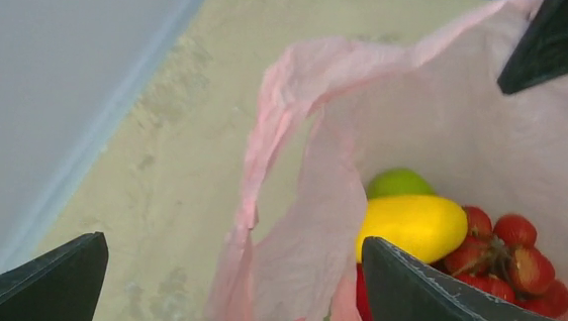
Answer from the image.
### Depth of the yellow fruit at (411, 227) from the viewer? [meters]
0.373 m

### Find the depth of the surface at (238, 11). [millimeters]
664 mm

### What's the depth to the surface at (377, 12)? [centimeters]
63.3 cm

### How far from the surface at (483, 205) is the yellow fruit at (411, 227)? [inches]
3.5 in

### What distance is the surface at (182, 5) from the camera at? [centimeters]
67.9 cm

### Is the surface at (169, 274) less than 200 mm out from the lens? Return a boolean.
False

